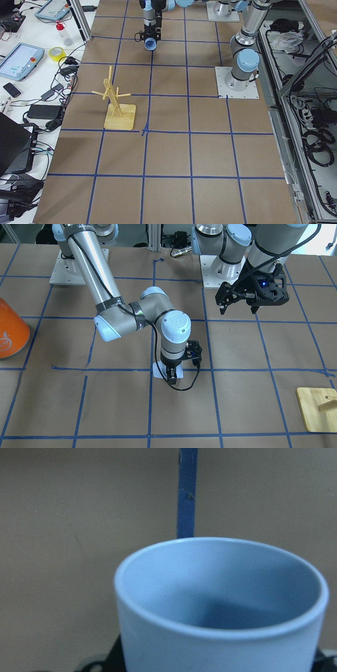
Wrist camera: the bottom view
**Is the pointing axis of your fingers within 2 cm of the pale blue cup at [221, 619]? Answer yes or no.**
Yes.

